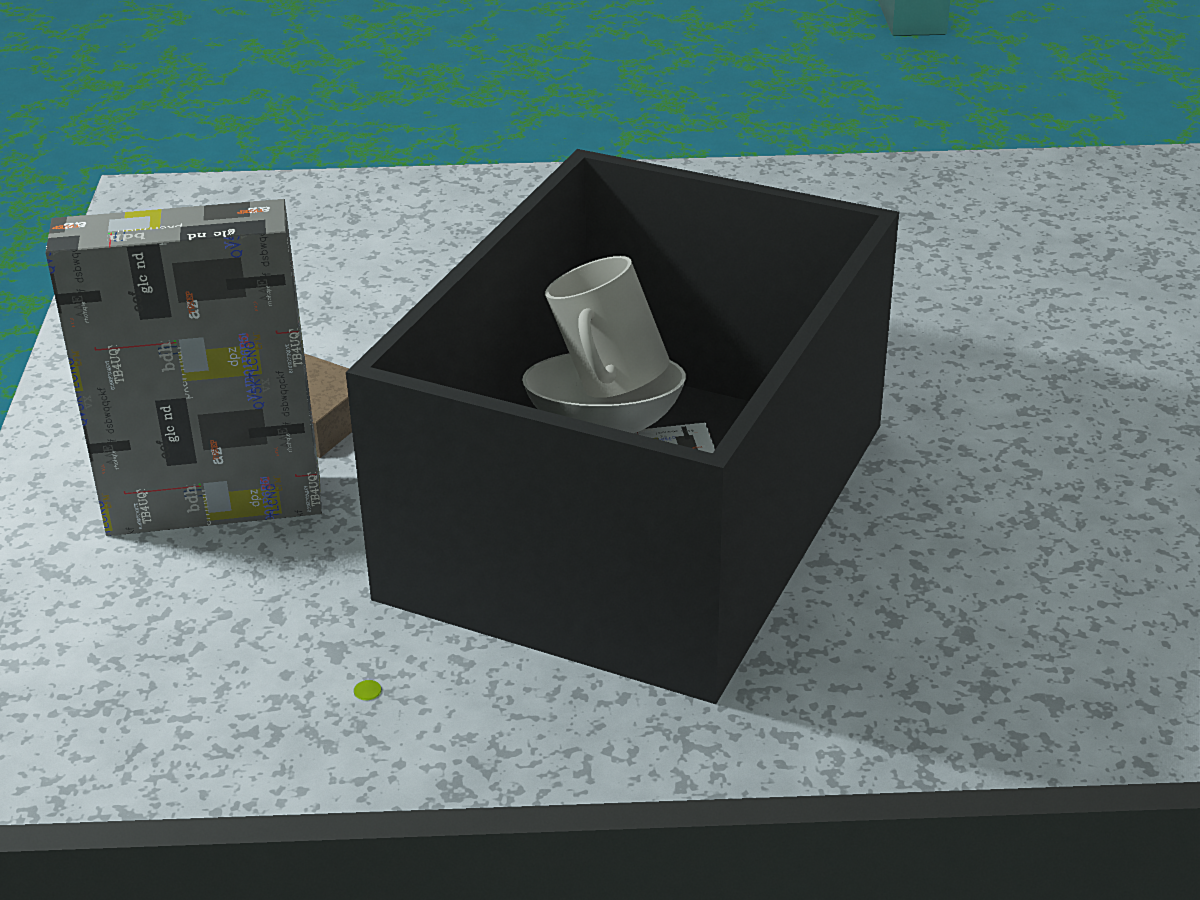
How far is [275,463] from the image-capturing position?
155.9 cm

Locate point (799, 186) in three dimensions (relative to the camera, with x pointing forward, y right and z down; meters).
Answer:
(2.075, 0.223, -0.294)

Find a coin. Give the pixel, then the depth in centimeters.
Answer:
(367, 690), 141.3 centimeters

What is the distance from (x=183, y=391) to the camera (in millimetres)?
1505

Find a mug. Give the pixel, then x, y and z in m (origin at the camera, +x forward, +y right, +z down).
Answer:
[608,327], at (1.520, 0.007, -0.100)

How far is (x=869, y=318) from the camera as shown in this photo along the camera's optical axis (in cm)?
155.6

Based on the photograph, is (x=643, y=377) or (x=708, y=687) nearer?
(x=708, y=687)

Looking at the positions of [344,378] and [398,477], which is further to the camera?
[344,378]

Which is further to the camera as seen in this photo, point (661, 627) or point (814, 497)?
point (814, 497)

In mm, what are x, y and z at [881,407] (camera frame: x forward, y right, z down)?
(1678, 254, -38)

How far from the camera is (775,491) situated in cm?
141.0

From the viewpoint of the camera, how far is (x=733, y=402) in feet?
5.649

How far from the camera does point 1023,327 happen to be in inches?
71.93

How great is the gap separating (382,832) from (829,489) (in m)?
0.651

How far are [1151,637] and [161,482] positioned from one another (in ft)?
2.663

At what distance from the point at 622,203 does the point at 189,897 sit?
818 mm

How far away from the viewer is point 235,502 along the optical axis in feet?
5.168

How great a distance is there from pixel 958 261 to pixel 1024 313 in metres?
0.116

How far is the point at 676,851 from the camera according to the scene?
1038mm
